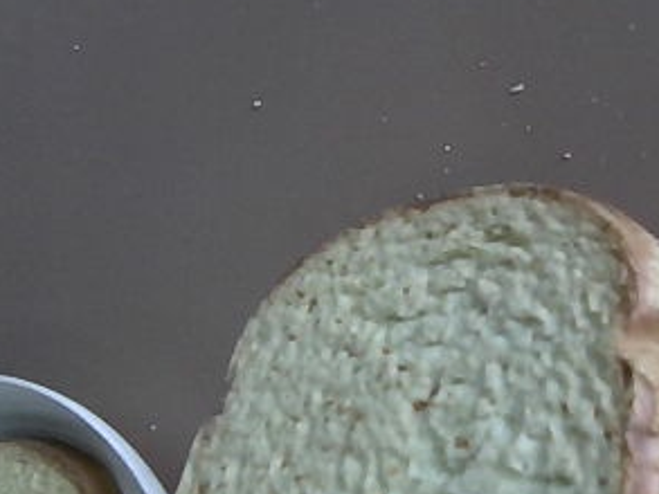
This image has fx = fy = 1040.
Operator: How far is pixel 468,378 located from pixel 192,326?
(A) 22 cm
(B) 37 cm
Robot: (A) 22 cm
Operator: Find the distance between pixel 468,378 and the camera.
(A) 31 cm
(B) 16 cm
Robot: (B) 16 cm
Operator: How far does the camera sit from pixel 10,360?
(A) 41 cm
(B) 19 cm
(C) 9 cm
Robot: (A) 41 cm
